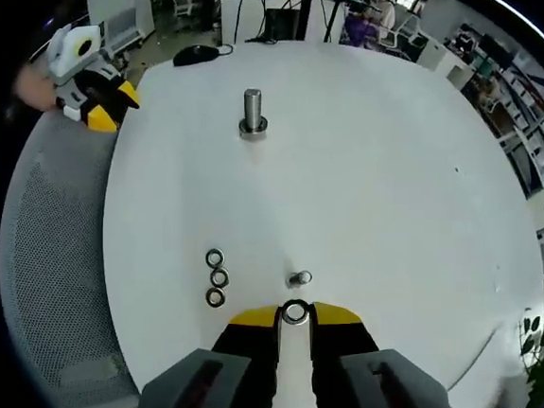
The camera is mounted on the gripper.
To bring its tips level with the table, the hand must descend 6.0 centimeters.
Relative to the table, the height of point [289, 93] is 0.0 centimeters.
